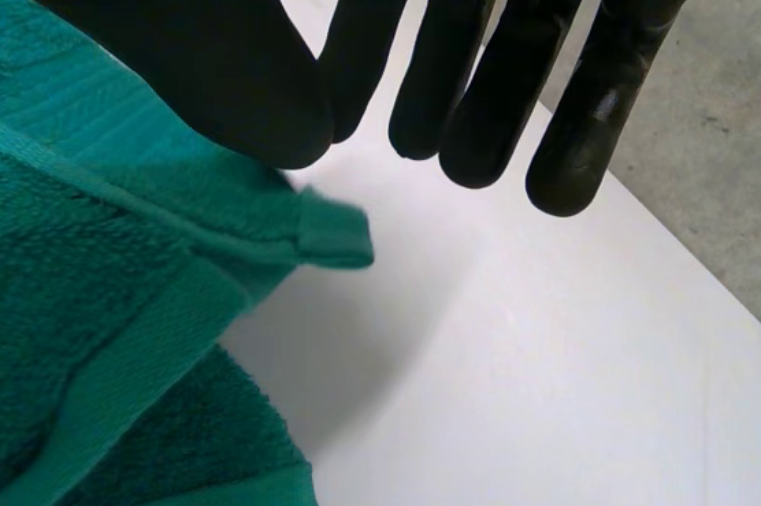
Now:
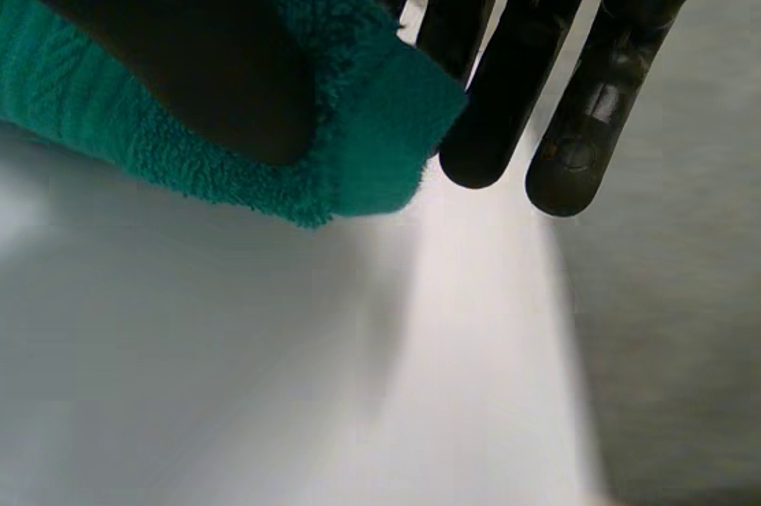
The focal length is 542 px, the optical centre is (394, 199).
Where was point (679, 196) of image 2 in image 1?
out of view
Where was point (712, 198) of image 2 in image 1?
out of view
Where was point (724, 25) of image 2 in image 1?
out of view
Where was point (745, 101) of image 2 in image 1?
out of view
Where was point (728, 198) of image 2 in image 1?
out of view
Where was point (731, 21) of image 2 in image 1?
out of view
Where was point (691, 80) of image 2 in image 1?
out of view
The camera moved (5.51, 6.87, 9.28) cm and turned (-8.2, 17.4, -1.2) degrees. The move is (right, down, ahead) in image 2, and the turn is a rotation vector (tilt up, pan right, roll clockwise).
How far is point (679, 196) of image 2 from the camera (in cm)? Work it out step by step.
In image 1: out of view, so can't triangulate
Depth by eye ≈ 56.4 cm
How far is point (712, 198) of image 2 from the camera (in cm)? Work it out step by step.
In image 1: out of view, so can't triangulate
Depth by eye ≈ 55.7 cm
